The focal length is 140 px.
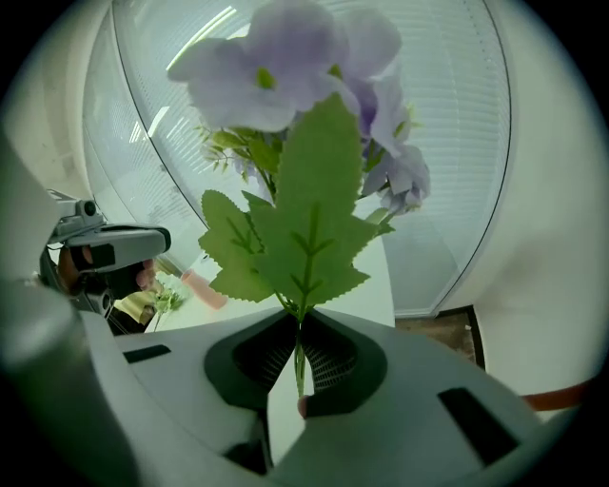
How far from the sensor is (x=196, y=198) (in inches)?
20.35

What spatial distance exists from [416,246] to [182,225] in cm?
110.0

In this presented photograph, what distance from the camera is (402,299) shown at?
0.613 m

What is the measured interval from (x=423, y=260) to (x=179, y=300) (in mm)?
912

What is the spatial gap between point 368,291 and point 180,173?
2.472 feet

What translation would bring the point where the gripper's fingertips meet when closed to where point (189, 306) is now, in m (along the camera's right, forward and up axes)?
(-0.380, 0.286, -0.178)

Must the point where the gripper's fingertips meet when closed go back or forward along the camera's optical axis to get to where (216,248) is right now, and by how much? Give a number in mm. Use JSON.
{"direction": "back", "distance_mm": 18}

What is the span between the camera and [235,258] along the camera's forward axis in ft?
0.291

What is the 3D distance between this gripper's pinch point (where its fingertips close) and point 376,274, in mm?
253

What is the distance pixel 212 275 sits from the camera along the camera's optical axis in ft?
1.601

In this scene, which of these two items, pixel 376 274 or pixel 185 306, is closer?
pixel 376 274

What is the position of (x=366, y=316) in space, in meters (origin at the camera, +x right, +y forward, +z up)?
(0.119, 0.237, -0.144)

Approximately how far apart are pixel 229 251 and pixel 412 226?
1.526 ft

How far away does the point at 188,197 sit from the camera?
0.512 m

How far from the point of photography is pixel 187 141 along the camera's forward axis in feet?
1.143

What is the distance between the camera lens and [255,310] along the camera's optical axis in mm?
320

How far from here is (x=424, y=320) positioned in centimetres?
60.6

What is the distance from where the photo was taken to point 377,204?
0.351 m

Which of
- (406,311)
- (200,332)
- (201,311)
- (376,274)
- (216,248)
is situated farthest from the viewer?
(406,311)

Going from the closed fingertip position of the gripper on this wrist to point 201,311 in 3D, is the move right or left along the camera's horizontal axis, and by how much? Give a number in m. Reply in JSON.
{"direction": "left", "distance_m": 0.306}

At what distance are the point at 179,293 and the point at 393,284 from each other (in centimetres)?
85.4

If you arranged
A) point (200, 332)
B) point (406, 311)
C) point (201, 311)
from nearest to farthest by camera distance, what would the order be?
point (200, 332), point (201, 311), point (406, 311)

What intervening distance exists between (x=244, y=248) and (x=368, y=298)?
10.51 inches

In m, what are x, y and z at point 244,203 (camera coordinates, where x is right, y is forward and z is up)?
(-0.204, 0.473, 0.127)

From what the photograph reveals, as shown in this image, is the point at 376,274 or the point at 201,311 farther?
the point at 201,311

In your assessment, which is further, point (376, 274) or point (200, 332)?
point (376, 274)

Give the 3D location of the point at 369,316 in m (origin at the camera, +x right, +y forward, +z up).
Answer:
(0.124, 0.236, -0.143)
